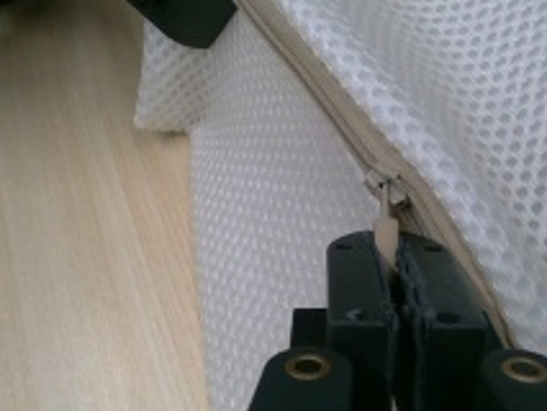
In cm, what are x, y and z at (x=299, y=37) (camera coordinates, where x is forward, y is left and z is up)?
(11.6, -0.6, 3.4)

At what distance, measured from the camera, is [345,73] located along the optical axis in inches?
4.05

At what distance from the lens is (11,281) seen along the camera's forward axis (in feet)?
0.604

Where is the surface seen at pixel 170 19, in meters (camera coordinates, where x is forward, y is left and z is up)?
(0.170, 0.029, 0.054)

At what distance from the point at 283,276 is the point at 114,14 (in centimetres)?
17.2

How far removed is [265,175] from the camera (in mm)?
159

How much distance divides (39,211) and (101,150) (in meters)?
0.030

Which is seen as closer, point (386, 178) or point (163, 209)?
point (386, 178)

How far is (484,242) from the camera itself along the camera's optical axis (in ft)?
0.285

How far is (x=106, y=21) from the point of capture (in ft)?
0.841

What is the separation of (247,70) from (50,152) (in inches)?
3.49

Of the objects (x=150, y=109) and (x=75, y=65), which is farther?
(x=75, y=65)

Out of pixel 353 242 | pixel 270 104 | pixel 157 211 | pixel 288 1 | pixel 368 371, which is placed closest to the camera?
pixel 368 371

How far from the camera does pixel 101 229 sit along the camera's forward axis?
7.43 inches

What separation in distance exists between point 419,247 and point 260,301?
0.063 metres

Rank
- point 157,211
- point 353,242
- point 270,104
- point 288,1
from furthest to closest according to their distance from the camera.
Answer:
point 157,211 → point 270,104 → point 288,1 → point 353,242

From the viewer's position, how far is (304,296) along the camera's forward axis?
132 millimetres

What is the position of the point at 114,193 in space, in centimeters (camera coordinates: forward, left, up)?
(19.6, 5.3, 0.4)

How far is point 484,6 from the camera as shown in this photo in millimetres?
146

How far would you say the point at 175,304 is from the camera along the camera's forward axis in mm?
166

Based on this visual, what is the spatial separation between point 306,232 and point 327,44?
0.046 m

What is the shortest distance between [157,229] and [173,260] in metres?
0.014
